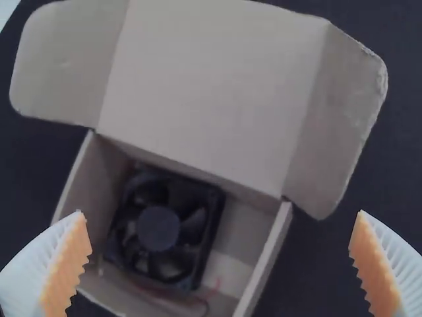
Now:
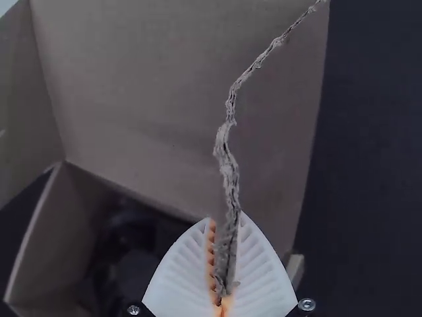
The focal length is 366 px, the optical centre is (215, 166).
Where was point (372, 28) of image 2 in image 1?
[356, 24]
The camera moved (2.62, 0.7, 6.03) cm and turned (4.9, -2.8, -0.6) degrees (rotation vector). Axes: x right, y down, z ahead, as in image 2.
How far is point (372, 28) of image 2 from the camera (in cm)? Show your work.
Match in image 1: (356, 24)
Lens distortion: too large to triangulate
Depth by eye: about 30.9 cm
